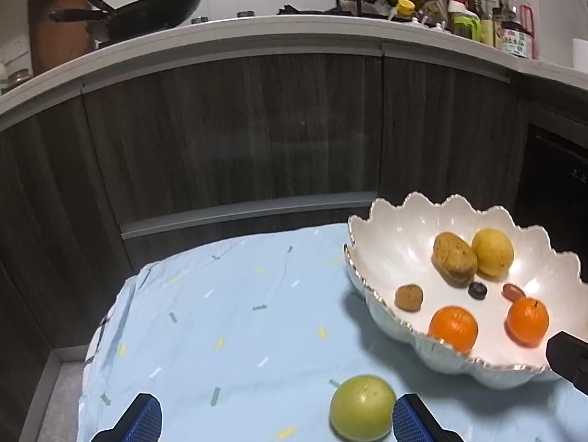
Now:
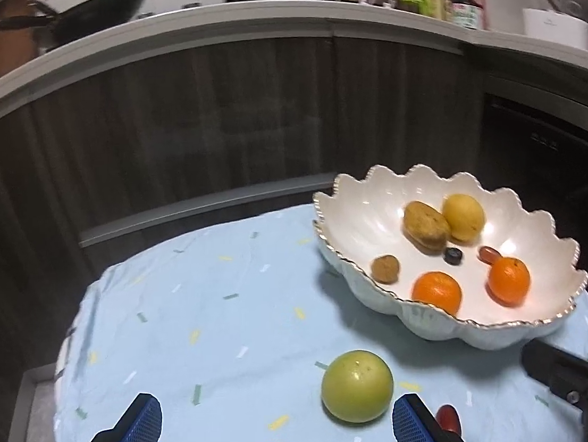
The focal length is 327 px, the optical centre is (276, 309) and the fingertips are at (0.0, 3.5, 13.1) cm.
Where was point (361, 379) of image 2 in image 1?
[366, 402]
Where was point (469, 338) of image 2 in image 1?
[477, 376]
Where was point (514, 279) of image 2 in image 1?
[532, 321]
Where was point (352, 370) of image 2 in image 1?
[359, 393]
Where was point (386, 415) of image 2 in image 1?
[387, 437]
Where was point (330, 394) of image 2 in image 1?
[337, 412]
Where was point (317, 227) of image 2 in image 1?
[347, 252]
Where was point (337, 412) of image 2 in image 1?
[341, 430]
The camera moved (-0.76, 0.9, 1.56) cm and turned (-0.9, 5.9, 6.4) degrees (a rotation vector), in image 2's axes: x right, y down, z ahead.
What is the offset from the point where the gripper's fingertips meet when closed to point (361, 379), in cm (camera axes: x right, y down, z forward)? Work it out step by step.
Match in image 1: (366, 402)
Lens distortion: too large to triangulate
Depth by eye ~ 18.9 cm
Right of the camera ~ 5.1 cm
Down from the camera ~ 4.2 cm
Offset = (right, down, depth) - fingertips = (5.1, 4.2, 18.9) - (0.0, 3.5, 13.1) = (5.1, 0.7, 5.8) cm
If I closed now, would that point be between the fingertips? no
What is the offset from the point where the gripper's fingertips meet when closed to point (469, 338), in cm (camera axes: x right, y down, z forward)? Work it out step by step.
Match in image 1: (477, 376)
Lens distortion: too large to triangulate
Depth by eye ~ 20.2 cm
Right of the camera ~ 13.6 cm
Down from the camera ~ 2.1 cm
Offset = (right, down, depth) - fingertips = (13.6, 2.1, 20.2) - (0.0, 3.5, 13.1) = (13.6, -1.4, 7.1) cm
If I closed now, would that point be between the fingertips? no
